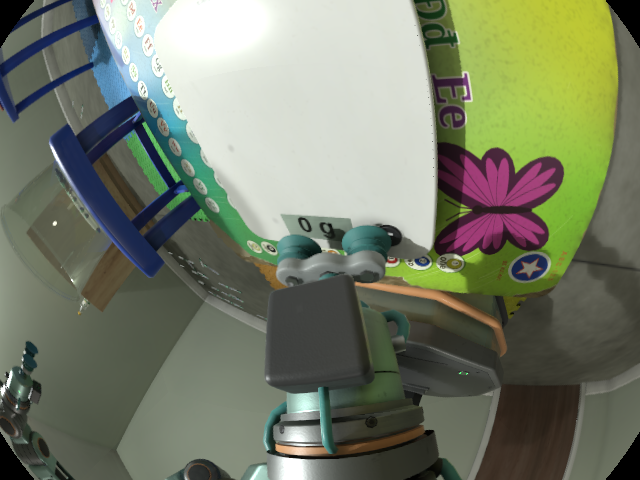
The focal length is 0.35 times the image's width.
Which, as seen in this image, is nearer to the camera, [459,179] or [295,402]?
[295,402]

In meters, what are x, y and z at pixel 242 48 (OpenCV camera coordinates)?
(-0.041, -0.102, 0.084)

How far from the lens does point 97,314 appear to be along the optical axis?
3.934ft

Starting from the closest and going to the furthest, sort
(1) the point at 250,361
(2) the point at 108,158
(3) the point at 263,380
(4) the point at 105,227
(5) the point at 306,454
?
1. (5) the point at 306,454
2. (4) the point at 105,227
3. (2) the point at 108,158
4. (3) the point at 263,380
5. (1) the point at 250,361

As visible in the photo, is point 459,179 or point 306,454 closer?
point 306,454

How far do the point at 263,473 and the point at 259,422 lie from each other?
54.35 inches

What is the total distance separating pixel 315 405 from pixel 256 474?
452mm

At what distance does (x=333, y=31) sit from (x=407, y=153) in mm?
67

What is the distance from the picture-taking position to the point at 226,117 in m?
0.124

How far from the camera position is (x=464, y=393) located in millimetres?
391

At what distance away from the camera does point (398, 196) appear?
11.8 centimetres

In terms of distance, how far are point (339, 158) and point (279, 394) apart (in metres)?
1.770

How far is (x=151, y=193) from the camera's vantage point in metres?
1.005

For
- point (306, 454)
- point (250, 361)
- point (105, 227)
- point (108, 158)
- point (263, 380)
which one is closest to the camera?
point (306, 454)

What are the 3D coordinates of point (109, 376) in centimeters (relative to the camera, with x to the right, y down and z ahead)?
(-204.4, 132.5, 119.1)

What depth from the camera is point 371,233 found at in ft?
0.444

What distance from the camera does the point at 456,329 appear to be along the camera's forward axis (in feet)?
0.926

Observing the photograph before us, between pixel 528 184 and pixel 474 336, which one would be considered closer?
pixel 528 184

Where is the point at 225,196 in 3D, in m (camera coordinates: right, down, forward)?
(-0.103, -0.047, 0.227)

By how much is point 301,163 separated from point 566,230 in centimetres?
18.6

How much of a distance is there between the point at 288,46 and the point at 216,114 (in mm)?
73

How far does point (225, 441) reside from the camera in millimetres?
1132

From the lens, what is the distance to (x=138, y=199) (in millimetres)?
1220
